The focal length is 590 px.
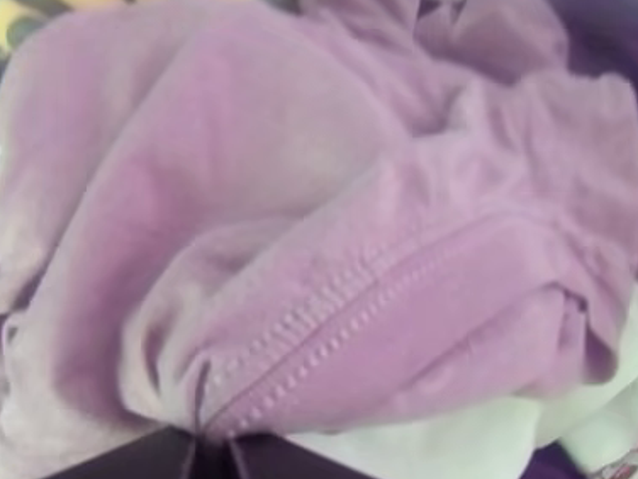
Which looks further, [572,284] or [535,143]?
[535,143]

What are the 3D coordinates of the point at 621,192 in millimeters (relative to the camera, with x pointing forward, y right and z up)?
(201, 116, 19)

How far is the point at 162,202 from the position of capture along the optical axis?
13.9 centimetres

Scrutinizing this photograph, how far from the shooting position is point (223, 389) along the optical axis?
10.4cm

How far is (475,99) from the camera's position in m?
0.20

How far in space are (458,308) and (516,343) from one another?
0.02 meters

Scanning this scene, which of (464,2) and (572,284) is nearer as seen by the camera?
(572,284)

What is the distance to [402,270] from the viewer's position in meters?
0.12

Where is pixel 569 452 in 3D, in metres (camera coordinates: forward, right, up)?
(0.204, 0.101, -0.079)

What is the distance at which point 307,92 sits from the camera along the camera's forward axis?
0.15 metres

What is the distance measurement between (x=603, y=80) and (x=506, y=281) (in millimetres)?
134

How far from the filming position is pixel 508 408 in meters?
0.15

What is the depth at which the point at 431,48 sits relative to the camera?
27.9 centimetres

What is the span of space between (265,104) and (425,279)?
0.210 feet

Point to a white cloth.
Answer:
[436,459]

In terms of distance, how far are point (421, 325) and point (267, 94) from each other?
0.07m

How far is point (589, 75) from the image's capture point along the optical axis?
27.6cm
